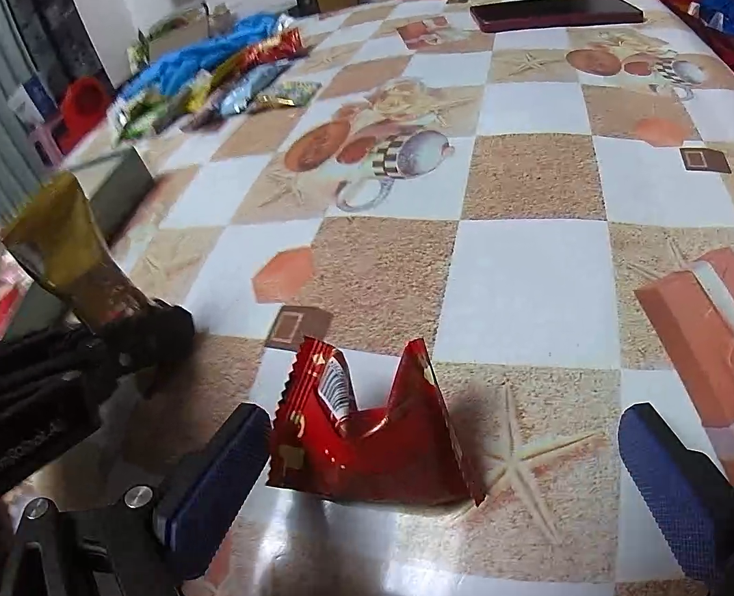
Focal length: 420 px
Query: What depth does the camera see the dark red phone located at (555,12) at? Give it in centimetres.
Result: That's 26.1 cm.
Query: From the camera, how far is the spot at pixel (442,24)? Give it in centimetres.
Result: Its depth is about 30.5 cm.
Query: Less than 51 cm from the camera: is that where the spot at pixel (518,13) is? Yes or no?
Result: Yes.
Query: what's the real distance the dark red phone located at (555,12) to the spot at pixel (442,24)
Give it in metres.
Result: Just about 0.098 m.
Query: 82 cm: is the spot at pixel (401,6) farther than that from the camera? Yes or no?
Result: No.
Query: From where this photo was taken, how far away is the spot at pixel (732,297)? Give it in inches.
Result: 3.8 in.
